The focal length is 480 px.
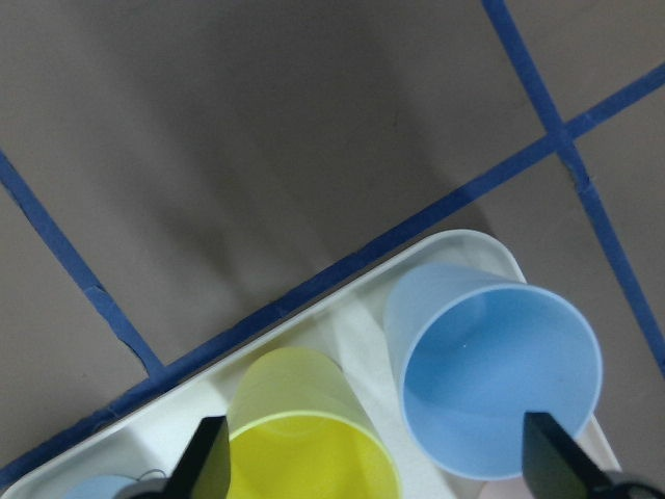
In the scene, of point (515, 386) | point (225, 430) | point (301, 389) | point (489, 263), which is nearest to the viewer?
point (225, 430)

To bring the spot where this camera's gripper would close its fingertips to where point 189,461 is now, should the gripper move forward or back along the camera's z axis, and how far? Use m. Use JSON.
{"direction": "back", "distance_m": 0.041}

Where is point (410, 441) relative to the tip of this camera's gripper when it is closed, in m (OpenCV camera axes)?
(0.025, 0.036, 0.076)

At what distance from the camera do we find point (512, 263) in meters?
0.220

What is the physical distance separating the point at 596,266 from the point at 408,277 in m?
0.092

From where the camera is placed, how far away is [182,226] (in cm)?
21.1

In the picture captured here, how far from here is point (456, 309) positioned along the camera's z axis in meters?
0.224

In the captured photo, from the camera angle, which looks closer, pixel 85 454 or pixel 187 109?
pixel 187 109

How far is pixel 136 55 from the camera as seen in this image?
197 mm

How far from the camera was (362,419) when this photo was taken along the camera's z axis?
0.523 feet

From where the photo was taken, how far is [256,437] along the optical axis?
0.213 metres

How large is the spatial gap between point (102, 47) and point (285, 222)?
0.337 ft

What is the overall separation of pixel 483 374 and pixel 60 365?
0.191 m

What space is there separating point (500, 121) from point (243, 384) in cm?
16.0

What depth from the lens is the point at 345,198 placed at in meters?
0.214

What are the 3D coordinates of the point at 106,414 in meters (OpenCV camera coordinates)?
(-0.107, 0.076, 0.225)

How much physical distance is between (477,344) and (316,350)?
0.075 meters

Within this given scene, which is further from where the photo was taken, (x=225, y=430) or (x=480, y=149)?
(x=480, y=149)

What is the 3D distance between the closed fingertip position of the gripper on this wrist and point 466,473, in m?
0.036

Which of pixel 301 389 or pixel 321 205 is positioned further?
pixel 321 205

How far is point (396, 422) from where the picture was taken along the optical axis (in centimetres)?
23.4

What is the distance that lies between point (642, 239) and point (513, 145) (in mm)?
80

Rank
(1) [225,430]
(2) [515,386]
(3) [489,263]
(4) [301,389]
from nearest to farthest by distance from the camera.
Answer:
(1) [225,430]
(4) [301,389]
(2) [515,386]
(3) [489,263]

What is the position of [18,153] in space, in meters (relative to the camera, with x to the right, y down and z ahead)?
(-0.132, -0.041, 0.200)

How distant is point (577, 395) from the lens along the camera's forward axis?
0.173m

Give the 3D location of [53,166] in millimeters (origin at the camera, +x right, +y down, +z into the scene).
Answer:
(-119, -36, 202)

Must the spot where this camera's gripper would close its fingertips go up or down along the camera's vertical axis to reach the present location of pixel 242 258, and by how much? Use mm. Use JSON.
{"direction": "up", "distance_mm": 54}
